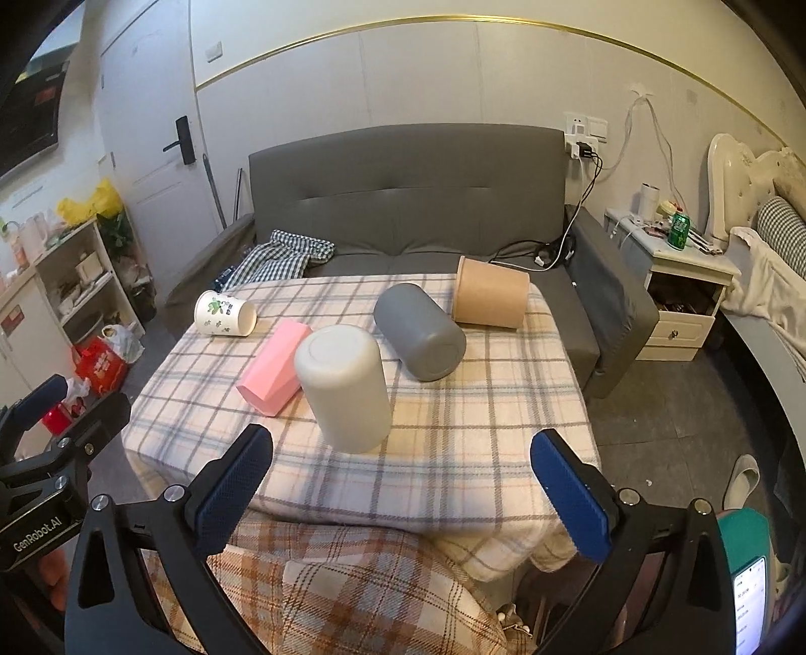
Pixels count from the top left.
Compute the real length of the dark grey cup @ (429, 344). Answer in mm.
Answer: 118 mm
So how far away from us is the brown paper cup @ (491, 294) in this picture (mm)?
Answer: 348 mm
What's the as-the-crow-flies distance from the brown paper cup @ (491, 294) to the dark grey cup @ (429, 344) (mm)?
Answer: 110 mm
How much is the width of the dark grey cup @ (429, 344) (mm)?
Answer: 65 mm
